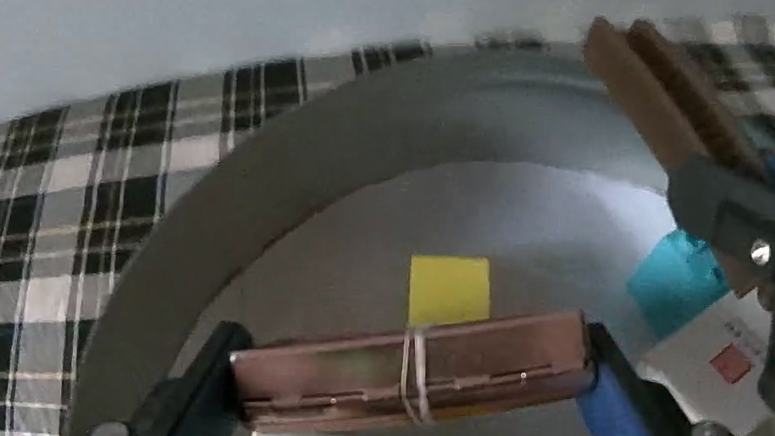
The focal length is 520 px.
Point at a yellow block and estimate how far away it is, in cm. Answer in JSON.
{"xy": [449, 289], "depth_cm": 15.8}
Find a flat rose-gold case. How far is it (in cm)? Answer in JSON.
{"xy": [341, 372], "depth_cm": 9.6}
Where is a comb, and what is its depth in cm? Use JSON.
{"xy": [655, 92], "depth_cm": 12.8}
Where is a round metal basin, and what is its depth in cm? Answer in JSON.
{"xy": [196, 201], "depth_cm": 13.9}
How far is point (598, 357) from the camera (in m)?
0.10
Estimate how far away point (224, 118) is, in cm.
24.7
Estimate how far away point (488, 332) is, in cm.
9.8
